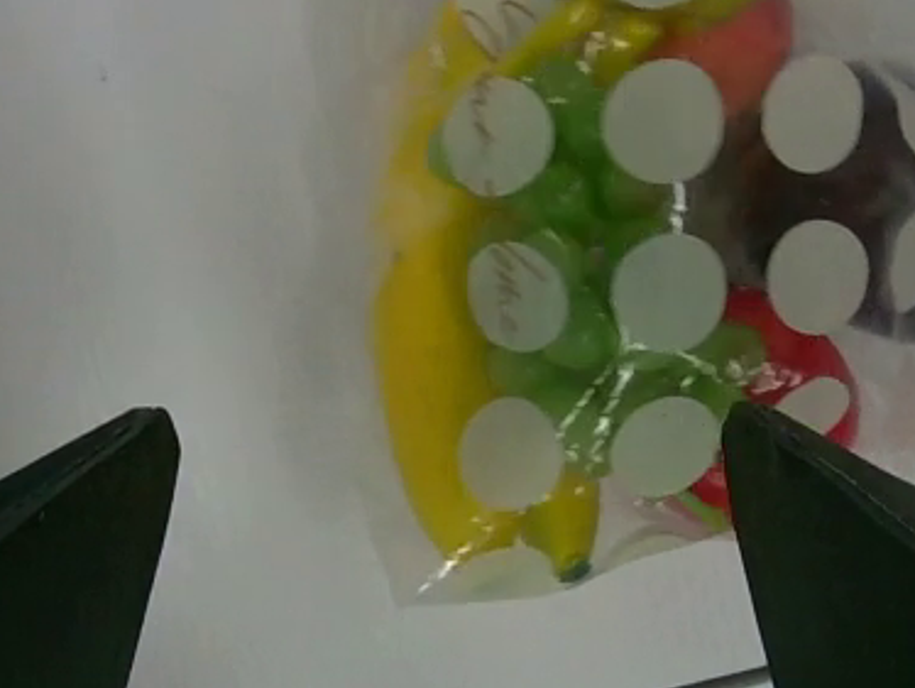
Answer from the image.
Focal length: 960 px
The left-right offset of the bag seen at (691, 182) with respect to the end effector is 5.9 cm right.
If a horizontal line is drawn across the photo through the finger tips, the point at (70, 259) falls above it.
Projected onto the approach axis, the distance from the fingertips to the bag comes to 9.3 cm.
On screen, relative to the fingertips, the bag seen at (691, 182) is higher.
